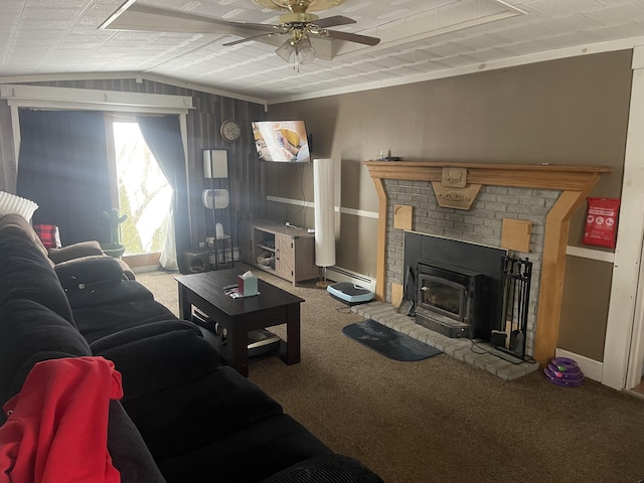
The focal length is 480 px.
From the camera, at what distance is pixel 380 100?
488cm

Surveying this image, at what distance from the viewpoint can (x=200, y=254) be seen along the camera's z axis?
6.03 metres

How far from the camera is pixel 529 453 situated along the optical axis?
2.58 meters

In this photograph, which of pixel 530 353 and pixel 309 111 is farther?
pixel 309 111

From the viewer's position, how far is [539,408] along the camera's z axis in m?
3.02

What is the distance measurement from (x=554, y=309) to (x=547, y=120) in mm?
1364

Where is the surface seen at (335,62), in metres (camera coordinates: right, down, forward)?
(0.12, -1.57, 4.21)

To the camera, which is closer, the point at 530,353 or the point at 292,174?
the point at 530,353

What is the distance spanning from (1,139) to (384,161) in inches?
156

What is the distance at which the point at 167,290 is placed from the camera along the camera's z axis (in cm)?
541

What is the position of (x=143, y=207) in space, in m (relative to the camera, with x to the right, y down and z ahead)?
(-2.31, -0.44, 6.22)

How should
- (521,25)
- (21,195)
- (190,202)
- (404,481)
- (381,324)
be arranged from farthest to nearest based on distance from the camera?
(190,202) → (21,195) → (381,324) → (521,25) → (404,481)

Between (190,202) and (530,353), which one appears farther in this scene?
(190,202)

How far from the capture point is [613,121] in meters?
3.11

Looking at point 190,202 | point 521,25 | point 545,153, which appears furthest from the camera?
point 190,202

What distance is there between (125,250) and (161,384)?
13.5ft

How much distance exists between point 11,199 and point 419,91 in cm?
405

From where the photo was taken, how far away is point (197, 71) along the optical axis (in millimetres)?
5195

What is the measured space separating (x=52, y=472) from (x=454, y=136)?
3.88m

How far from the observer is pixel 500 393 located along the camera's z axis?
3186mm

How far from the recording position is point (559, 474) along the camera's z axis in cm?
242

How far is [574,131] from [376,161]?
1.83 meters

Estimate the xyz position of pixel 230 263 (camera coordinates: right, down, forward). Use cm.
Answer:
(-125, 30, 659)
